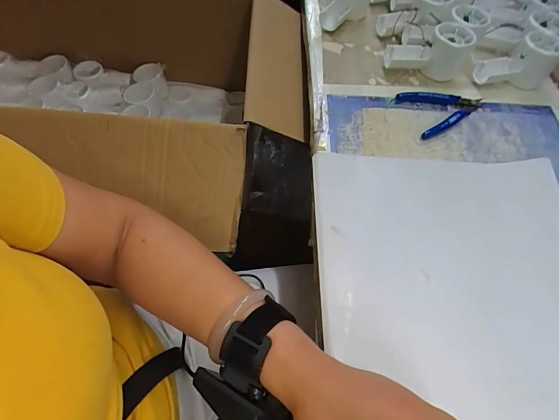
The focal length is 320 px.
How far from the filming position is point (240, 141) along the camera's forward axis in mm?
397

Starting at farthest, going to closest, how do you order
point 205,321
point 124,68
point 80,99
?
1. point 124,68
2. point 80,99
3. point 205,321

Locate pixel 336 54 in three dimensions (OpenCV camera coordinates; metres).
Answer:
(0.089, -0.240, 0.501)

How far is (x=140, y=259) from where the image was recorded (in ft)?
0.929

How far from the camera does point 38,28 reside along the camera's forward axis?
69.6cm

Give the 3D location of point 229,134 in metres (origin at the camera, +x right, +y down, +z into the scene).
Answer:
(-0.061, -0.092, 0.395)

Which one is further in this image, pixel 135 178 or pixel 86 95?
pixel 86 95

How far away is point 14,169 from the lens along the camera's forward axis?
212 millimetres

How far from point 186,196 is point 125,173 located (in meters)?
0.079

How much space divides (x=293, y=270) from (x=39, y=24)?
0.748 metres

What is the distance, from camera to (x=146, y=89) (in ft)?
2.091

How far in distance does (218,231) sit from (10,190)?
0.704ft

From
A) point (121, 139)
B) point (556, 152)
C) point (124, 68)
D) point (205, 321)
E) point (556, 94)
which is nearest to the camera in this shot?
point (205, 321)

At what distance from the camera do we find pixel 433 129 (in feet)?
1.387

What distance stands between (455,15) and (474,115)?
16.3cm

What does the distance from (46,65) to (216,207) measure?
552 mm

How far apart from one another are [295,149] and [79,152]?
52.8cm

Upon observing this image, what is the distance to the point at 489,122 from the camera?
445 millimetres

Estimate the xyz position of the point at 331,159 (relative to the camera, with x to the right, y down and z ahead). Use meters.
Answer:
(0.062, -0.060, 0.385)

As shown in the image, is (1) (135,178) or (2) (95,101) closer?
(1) (135,178)

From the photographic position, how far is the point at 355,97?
1.487 ft

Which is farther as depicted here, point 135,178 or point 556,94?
point 556,94

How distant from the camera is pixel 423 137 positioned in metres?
0.421
